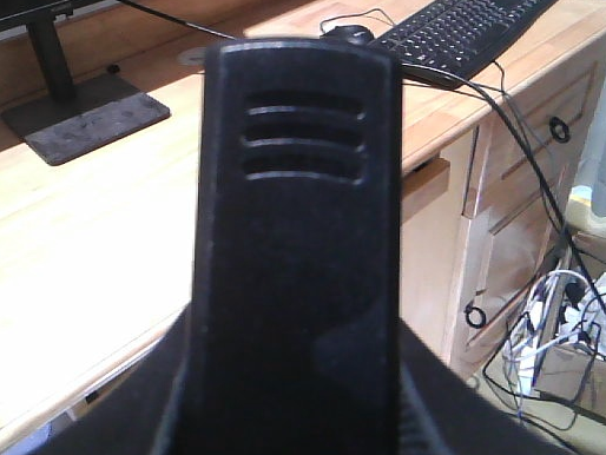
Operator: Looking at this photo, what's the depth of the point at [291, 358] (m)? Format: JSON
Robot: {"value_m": 0.091}
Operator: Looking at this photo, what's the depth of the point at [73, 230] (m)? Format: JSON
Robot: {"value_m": 0.593}
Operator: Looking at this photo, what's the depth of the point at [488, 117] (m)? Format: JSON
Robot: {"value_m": 0.795}
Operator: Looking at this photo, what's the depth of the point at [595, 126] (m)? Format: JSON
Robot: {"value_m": 1.559}
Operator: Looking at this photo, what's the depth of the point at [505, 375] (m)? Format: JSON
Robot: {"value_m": 1.285}
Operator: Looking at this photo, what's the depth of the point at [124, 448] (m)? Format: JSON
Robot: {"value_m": 0.076}
